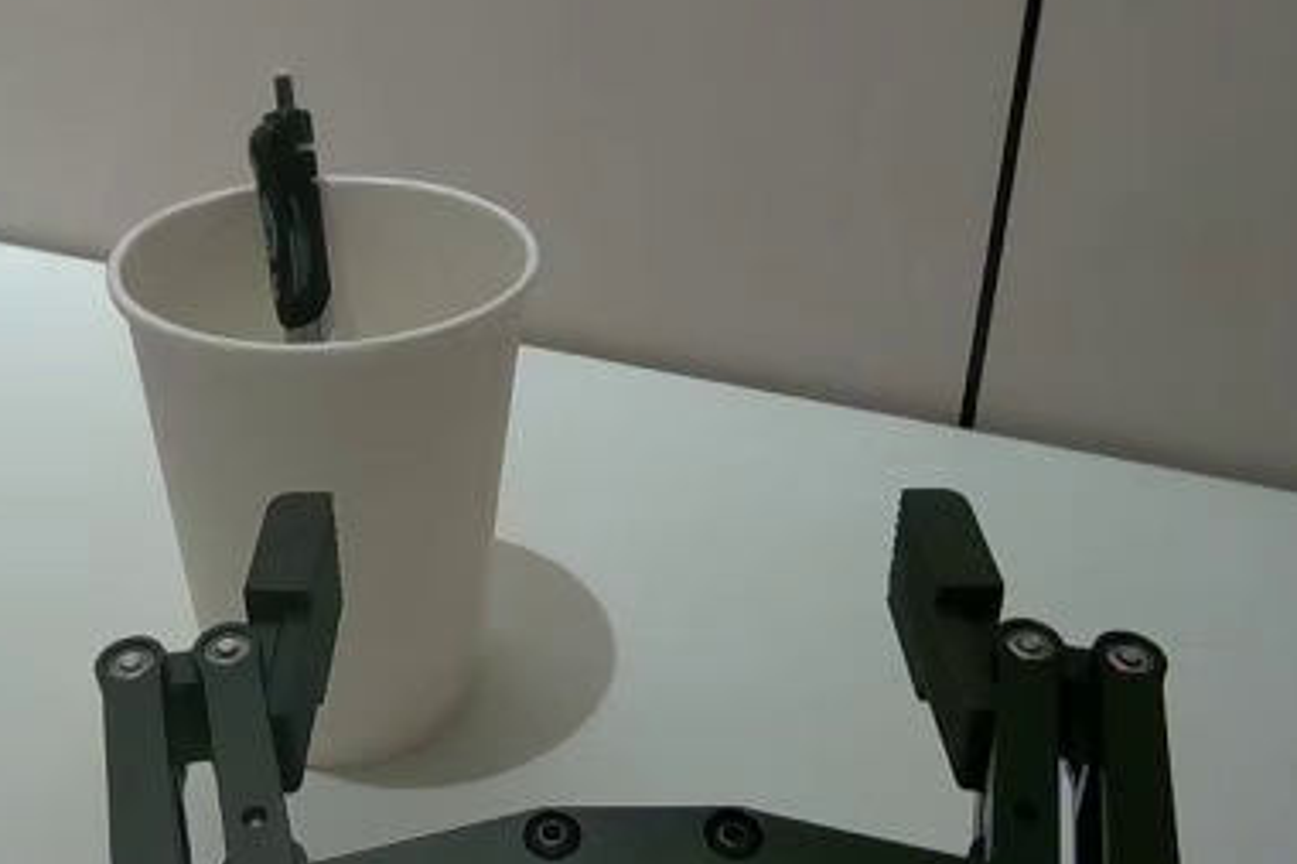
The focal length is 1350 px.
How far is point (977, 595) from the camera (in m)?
0.15
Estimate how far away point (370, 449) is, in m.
0.26
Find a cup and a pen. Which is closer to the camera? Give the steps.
Cup: pixel (383, 414), depth ≈ 25.2 cm
Pen: pixel (288, 175), depth ≈ 30.5 cm
Comparison: 25.2 < 30.5
Answer: cup
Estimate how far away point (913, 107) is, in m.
0.41
